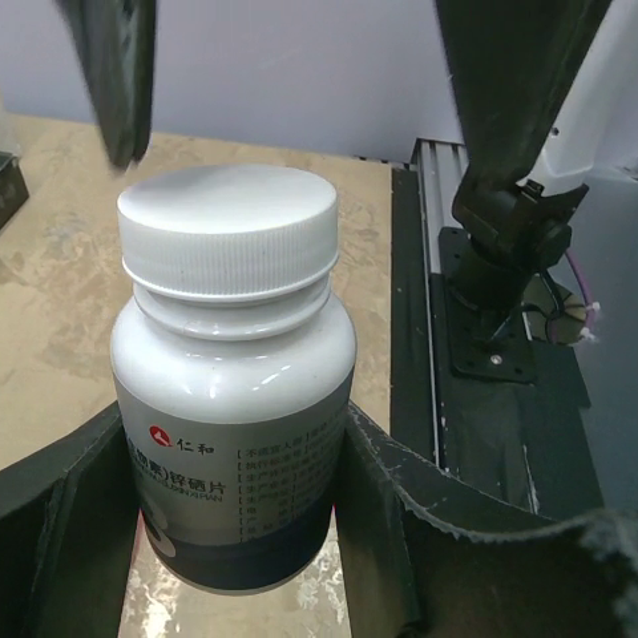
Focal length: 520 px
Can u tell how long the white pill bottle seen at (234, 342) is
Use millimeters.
96 millimeters
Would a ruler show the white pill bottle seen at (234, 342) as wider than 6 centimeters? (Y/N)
N
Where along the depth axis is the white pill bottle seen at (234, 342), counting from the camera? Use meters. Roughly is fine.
0.09 meters
